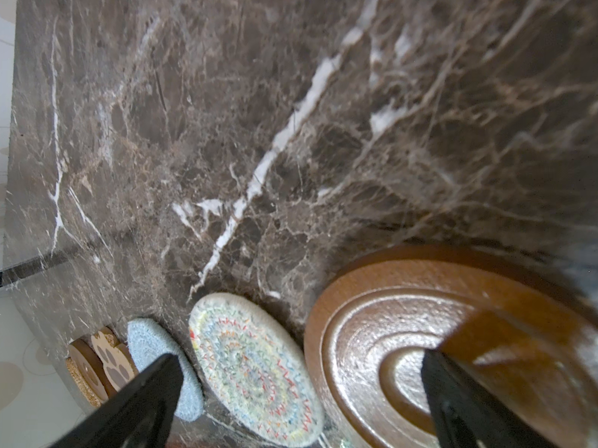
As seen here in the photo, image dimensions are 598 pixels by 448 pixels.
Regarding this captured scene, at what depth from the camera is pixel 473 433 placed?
0.069 meters

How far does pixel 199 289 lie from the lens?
172mm

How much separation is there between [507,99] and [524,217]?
0.030 meters

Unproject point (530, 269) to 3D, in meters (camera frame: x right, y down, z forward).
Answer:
(0.067, 0.012, 0.072)

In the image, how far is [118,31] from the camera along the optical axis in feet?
0.427

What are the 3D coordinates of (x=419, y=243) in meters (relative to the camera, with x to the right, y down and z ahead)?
(0.041, 0.006, 0.087)

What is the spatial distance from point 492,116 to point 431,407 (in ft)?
0.296

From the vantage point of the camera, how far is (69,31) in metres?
0.153

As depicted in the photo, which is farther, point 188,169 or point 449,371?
point 188,169

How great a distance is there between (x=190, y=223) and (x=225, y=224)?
0.030 metres

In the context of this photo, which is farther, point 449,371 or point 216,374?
point 216,374

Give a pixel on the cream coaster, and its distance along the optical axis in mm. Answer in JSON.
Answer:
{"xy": [250, 361], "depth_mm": 155}

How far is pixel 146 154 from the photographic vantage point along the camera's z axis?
0.153 m

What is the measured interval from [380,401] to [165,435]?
0.083m

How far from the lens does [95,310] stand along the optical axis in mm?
309

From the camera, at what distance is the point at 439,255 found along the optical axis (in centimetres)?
8.0

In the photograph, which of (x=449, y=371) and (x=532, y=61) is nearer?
(x=532, y=61)

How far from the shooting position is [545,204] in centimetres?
6.6
